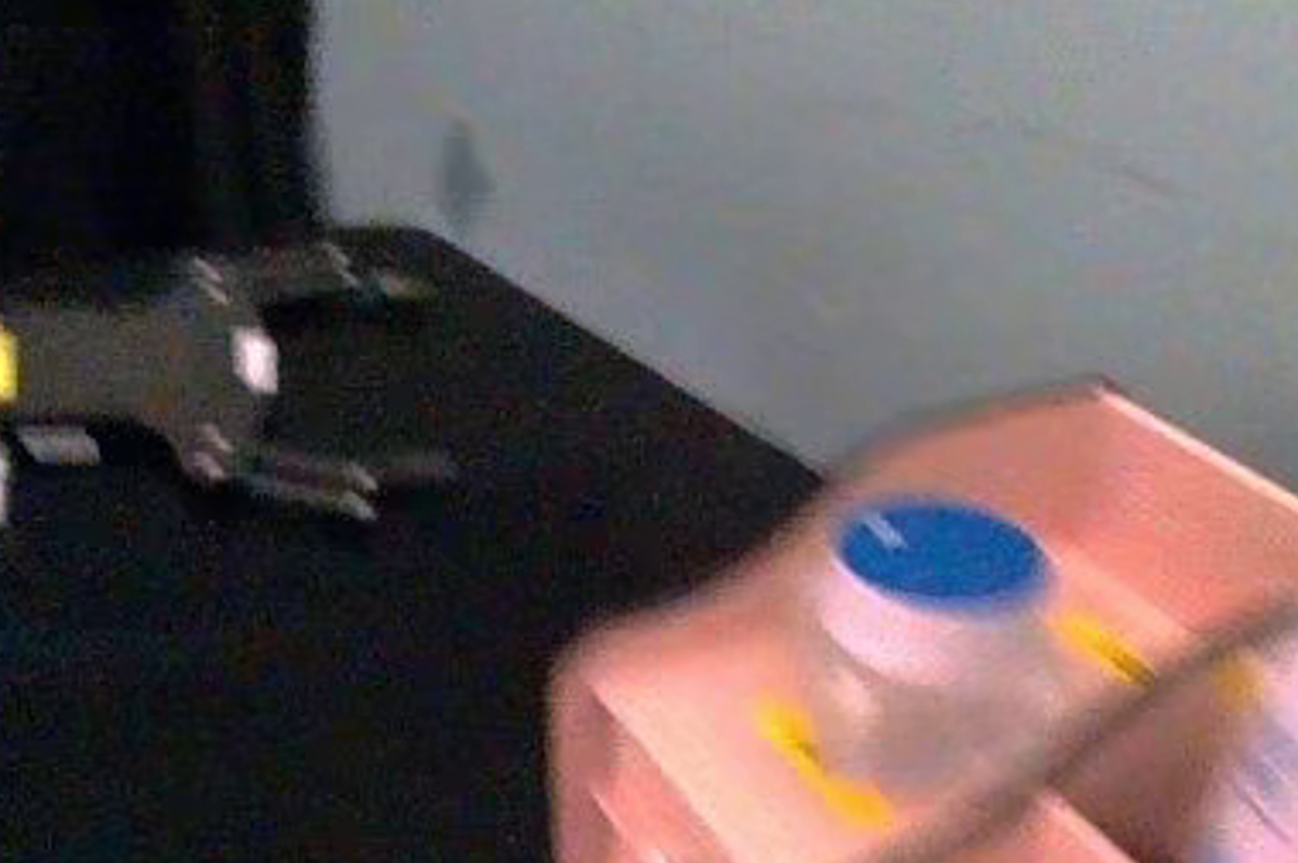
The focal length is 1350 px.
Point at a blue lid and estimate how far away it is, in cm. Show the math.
Position in the image: (964, 559)
Endpoints: (840, 554), (1042, 554)
Size in pixels = 1042 - 840 = 202 px
Real size: about 4.8 cm
Depth = focal length * real size / size in pixels = 1350 * 4.8 / 202 = 32.1 cm
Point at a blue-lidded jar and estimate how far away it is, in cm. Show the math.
Position in the image: (933, 655)
Endpoints: (907, 498), (952, 782)
Size in pixels = sqrt((952 - 907)^2 + (782 - 498)^2) = 288 px
Real size: about 7.2 cm
Depth = focal length * real size / size in pixels = 1350 * 7.2 / 288 = 33.8 cm
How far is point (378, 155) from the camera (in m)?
0.935
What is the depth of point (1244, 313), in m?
0.442
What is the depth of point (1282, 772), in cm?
25.6
